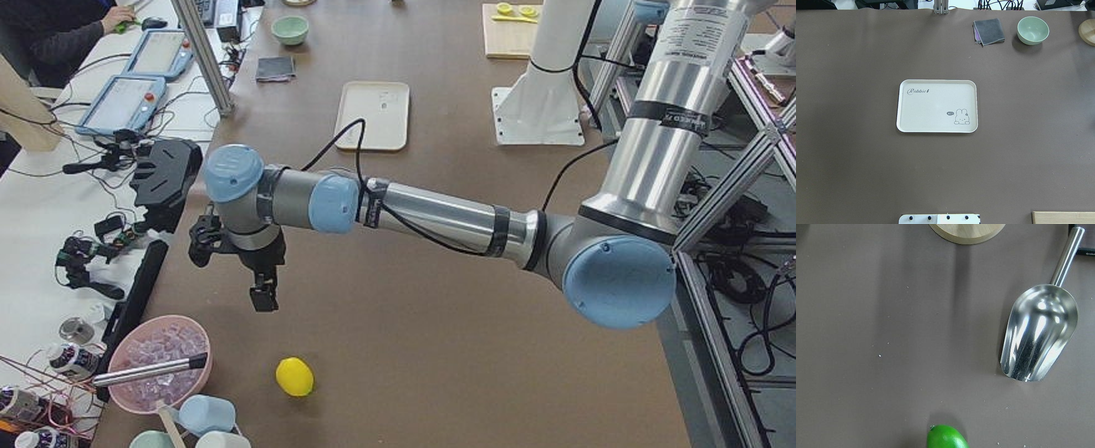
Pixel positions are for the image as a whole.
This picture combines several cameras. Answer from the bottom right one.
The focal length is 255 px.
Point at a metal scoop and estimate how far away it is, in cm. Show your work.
Pixel: (1038, 339)
Edge pixels: (1030, 288), (1077, 318)
Size in the image = √((1077 - 1030)² + (318 - 288)²) = 56 px
Real size ≈ 8.1 cm
Distance from the camera = focal length · real size / size in the image = 255 · 8.1 / 56 = 36.9 cm
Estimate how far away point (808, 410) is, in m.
0.388
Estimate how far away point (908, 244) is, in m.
0.419
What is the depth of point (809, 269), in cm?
41.1
